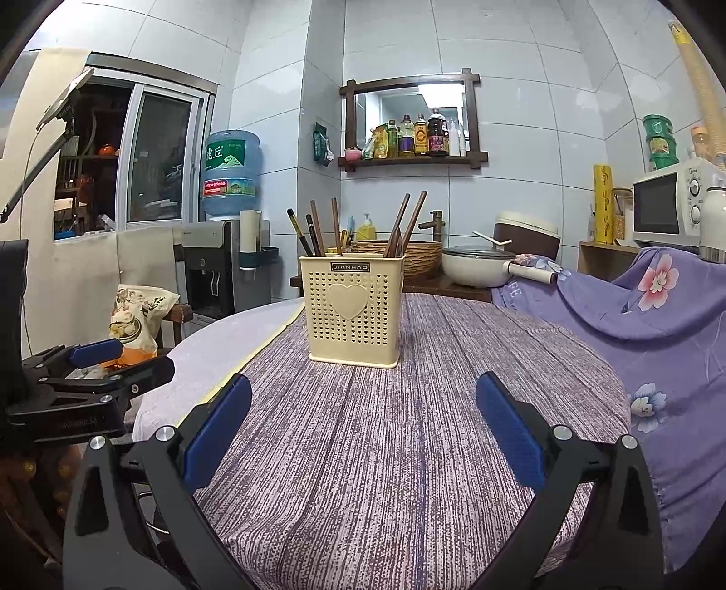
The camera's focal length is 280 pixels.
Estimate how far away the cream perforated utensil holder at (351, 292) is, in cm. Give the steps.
Real size ≈ 13.1 cm
Opposite edges: (305, 308), (399, 311)
Size in pixels = √((399 - 305)² + (311 - 308)²) = 94 px
Distance from the camera = focal length × real size / size in pixels = 280 × 13.1 / 94 = 39.0 cm
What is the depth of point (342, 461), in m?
0.209
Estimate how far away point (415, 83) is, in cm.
114.5
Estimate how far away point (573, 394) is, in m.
0.263
